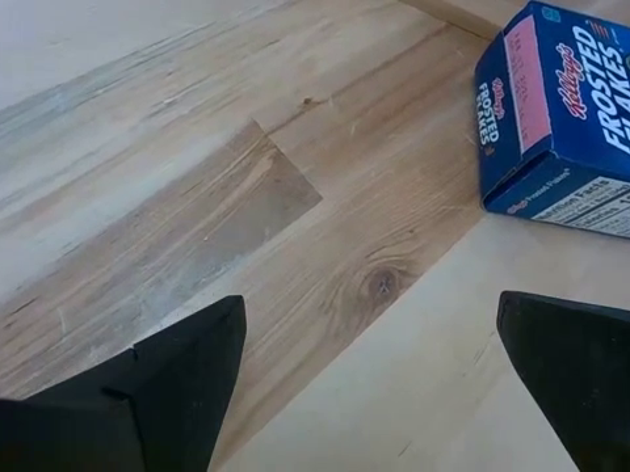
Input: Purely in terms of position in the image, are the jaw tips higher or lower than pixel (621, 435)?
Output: Higher.
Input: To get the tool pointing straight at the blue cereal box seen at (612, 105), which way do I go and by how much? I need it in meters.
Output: 0.089 m right, 0.049 m up.
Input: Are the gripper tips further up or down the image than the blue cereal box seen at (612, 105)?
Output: Down.
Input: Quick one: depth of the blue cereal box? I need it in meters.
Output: 0.149 m.
